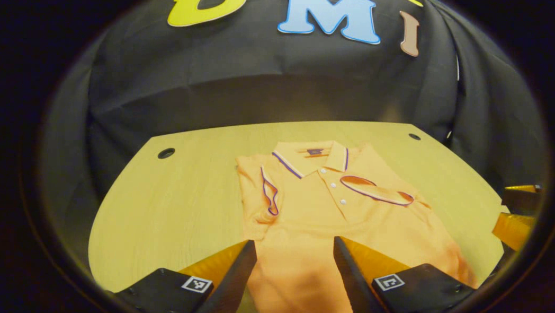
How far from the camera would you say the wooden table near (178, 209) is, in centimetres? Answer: Looks like 25.2 centimetres.
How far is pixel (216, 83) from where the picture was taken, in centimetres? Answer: 48.1 centimetres or so.
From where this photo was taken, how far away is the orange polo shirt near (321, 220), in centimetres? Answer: Approximately 22.7 centimetres.
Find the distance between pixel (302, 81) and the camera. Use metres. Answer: 0.500 metres.
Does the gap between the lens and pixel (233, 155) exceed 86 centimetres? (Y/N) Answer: N.
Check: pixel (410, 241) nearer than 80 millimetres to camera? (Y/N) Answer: N.
